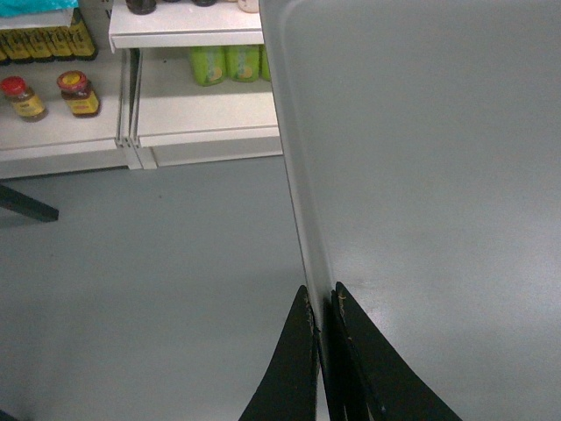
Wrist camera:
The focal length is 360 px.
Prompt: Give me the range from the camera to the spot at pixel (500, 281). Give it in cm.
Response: 10.5 cm.

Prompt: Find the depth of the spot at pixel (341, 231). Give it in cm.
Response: 11.1 cm.

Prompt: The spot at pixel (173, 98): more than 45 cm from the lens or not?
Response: Yes.

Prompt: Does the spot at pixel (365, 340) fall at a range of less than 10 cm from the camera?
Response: Yes.

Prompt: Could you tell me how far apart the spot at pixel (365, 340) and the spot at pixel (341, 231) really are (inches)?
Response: 1.7 in.

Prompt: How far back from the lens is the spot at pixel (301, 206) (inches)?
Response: 4.2 in.

